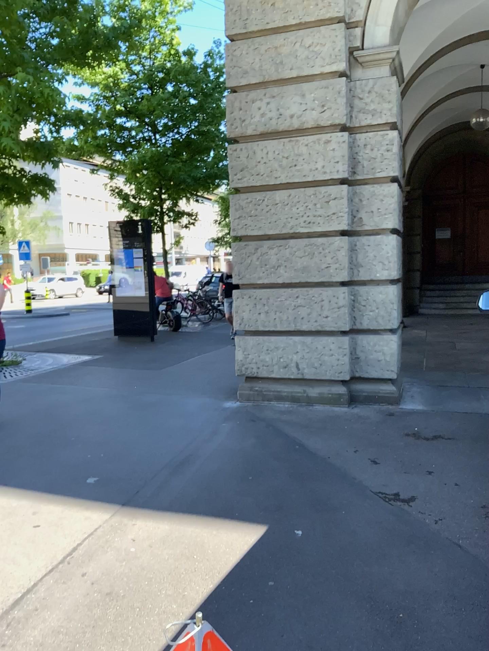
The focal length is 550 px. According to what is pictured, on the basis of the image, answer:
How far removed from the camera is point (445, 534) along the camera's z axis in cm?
297

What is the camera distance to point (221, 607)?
2334 millimetres

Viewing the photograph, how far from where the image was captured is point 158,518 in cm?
318

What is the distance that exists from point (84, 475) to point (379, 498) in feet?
6.67

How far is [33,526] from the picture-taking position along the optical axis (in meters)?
3.09

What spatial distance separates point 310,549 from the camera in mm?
2816

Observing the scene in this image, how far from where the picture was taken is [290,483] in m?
3.69

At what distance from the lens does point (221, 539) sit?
9.58ft

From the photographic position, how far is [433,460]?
13.3 feet

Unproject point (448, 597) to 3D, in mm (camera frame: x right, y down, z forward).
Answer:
(893, 1209, 2406)

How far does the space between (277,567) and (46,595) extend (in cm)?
106

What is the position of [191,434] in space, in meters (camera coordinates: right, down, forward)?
(-0.48, 0.97, 4.77)

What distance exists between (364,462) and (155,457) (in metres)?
1.59

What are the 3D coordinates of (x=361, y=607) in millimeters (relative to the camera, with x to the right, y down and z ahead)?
(496, 1215, 2330)

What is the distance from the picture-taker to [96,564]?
2666 millimetres
